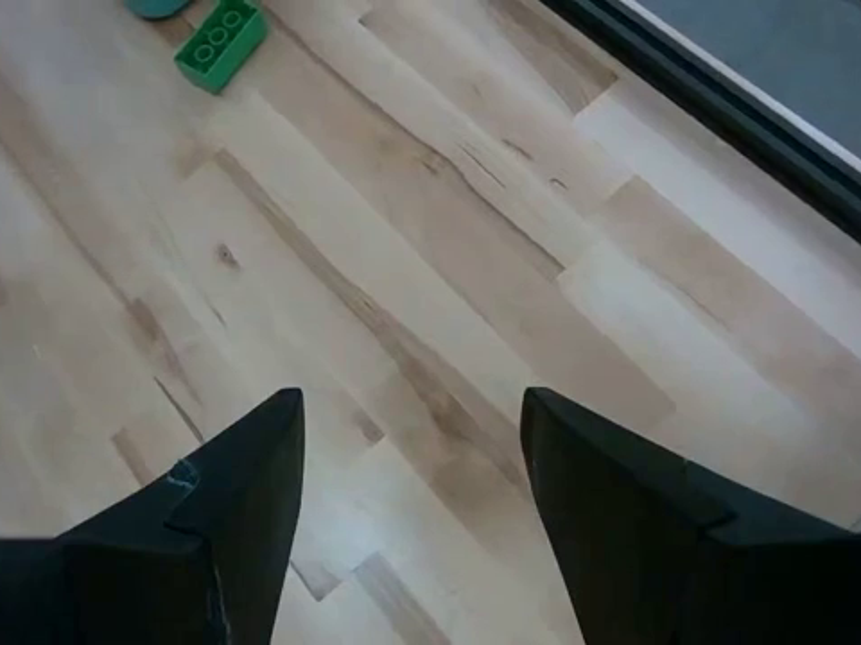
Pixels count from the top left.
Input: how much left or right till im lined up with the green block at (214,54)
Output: For the green block at (214,54): 12.0 cm to the left.
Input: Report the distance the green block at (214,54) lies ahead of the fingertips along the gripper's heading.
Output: 34.3 cm more.
